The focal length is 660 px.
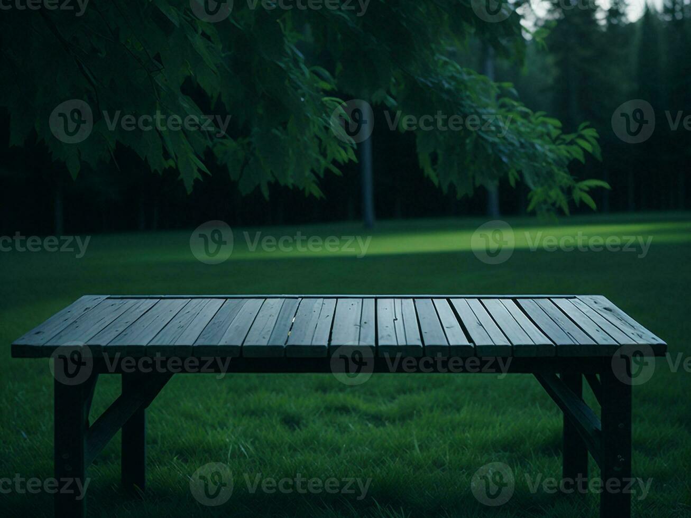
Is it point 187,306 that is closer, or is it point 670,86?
point 187,306

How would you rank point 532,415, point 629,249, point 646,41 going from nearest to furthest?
point 532,415 < point 629,249 < point 646,41

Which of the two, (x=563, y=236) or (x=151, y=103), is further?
(x=563, y=236)

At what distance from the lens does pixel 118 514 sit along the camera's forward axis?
2.99 metres

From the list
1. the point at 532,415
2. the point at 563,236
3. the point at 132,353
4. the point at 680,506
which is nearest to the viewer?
the point at 132,353

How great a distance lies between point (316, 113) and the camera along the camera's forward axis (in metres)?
3.91

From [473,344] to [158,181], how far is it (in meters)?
41.5

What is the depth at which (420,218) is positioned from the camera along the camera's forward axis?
162 feet

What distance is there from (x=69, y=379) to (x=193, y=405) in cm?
235

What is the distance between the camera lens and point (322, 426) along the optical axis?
4.20 meters

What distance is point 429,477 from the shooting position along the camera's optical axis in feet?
10.9

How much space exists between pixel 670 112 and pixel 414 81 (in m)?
50.4

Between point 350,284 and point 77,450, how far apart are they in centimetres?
870

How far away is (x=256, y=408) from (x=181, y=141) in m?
2.07

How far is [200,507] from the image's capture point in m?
3.06

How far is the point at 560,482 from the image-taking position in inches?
129

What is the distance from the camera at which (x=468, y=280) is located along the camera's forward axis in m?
11.2

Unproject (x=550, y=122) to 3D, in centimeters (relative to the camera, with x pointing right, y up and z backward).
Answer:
(156, 103, -499)

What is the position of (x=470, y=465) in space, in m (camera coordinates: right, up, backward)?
(0.67, -1.10, -3.52)

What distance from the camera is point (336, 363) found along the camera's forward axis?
2.41 m

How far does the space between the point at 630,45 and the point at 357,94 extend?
61.5 m

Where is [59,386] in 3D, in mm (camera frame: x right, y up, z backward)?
(-1056, -471, -2426)

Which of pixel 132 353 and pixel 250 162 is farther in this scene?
pixel 250 162
